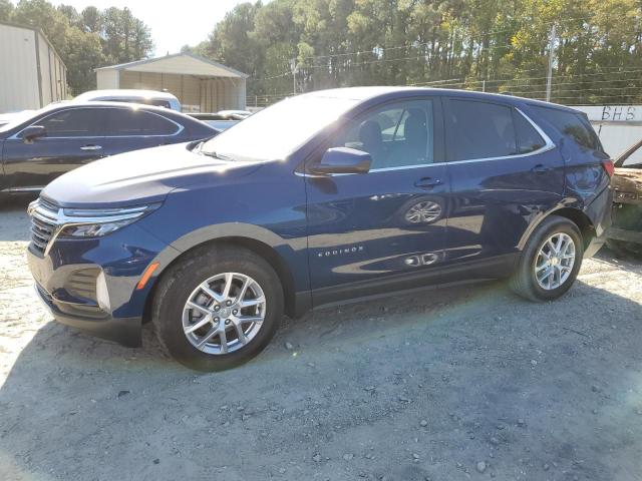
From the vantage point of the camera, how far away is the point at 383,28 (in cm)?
6400

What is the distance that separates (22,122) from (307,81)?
239 feet

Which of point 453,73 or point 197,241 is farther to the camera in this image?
point 453,73

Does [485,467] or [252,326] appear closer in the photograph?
[485,467]

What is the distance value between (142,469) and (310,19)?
7705cm

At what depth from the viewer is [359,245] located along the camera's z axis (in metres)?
3.62

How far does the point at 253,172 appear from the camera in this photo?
3336mm

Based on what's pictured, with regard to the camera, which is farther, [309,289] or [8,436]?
[309,289]

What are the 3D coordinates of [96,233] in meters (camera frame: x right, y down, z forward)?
(-1.23, -0.04, 3.03)

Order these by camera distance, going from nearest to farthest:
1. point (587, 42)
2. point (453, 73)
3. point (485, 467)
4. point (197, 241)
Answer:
point (485, 467), point (197, 241), point (587, 42), point (453, 73)

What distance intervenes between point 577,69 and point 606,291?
3880cm

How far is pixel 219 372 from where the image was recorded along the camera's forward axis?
338 centimetres

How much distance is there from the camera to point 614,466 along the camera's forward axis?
8.81 ft

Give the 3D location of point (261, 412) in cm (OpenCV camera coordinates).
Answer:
(-33, 94, 301)

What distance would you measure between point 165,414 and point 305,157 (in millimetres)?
1708

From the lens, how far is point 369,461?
264 cm

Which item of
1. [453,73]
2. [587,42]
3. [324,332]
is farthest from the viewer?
[453,73]

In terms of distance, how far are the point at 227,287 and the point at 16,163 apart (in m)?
5.25

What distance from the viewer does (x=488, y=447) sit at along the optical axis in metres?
2.78

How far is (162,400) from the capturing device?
10.1ft

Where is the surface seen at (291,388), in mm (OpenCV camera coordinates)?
(-175, 873, 3258)

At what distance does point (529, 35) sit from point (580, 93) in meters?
6.75

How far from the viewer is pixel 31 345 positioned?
11.9 ft
